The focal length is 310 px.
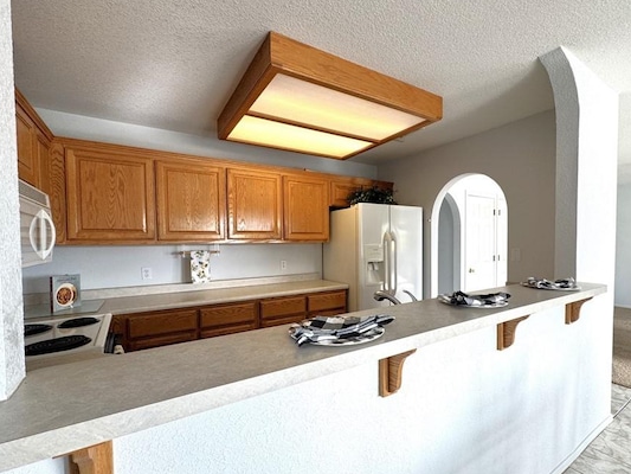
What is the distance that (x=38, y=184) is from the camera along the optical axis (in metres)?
2.17

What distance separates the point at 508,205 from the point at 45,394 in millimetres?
3257

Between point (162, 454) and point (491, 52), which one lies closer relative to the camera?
point (162, 454)

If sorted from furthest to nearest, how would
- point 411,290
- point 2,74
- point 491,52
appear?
point 411,290
point 491,52
point 2,74

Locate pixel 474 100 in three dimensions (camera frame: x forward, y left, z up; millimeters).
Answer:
(2410, -1252, 1066)

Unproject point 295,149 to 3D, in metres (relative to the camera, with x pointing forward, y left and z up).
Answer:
(3.00, 0.17, 0.81)

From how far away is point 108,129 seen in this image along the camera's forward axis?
2984 mm

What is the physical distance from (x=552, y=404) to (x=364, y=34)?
2285 mm

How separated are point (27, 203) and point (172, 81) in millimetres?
1182

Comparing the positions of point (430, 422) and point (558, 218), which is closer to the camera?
point (430, 422)

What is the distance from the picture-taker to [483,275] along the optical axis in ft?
17.0

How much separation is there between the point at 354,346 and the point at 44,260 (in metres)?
1.79

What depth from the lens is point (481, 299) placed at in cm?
132

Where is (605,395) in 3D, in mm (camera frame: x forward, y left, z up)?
(2061, -2110, -1146)

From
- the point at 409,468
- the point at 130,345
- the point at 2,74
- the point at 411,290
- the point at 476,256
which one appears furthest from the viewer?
the point at 476,256

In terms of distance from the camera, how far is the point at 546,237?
2509 mm

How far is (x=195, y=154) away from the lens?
3.35 m

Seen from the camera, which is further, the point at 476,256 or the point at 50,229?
the point at 476,256

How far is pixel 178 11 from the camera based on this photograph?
1.59 meters

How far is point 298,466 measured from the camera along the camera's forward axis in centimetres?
85

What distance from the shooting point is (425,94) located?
2.27 meters

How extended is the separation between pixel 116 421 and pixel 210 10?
171 cm

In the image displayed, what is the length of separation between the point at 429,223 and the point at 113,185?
3.16m
